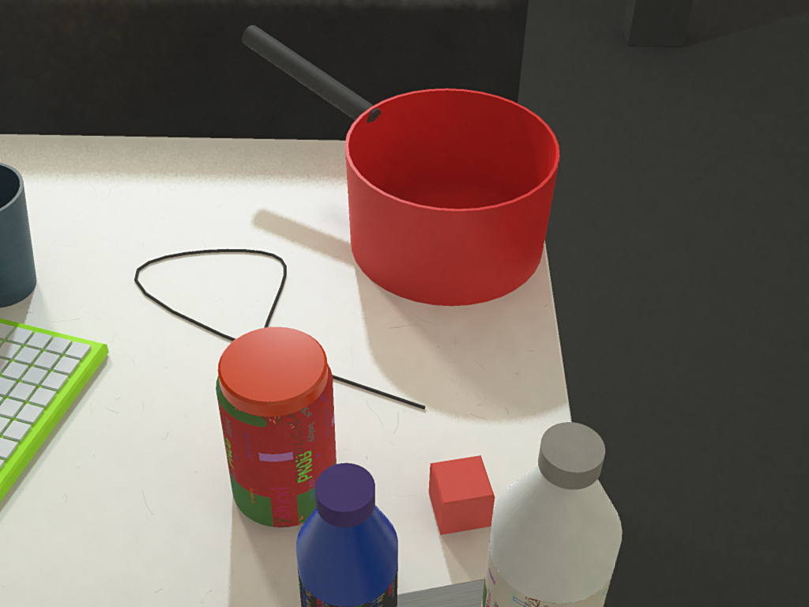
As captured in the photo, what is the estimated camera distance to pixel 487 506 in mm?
763

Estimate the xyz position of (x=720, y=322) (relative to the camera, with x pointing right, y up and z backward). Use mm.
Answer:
(665, -39, -2151)

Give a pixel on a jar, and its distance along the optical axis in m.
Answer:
[276,423], 0.693 m

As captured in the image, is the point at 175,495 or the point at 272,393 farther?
the point at 175,495

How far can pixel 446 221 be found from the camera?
2.926 feet

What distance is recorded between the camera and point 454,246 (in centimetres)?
91.1

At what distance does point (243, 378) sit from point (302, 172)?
0.46 metres

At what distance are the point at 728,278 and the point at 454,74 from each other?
3.698ft

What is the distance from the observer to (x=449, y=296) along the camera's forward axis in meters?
0.95

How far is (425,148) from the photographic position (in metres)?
1.07

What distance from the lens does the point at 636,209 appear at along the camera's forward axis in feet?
7.97

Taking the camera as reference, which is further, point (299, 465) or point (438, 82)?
point (438, 82)

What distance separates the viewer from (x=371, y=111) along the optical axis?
998mm

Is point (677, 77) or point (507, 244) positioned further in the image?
point (677, 77)

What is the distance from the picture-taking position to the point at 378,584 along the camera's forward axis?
530 millimetres

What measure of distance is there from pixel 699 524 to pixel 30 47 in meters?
1.31

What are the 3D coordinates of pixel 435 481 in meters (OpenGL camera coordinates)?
(0.023, -0.133, -0.766)

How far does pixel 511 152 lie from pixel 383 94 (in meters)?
0.39
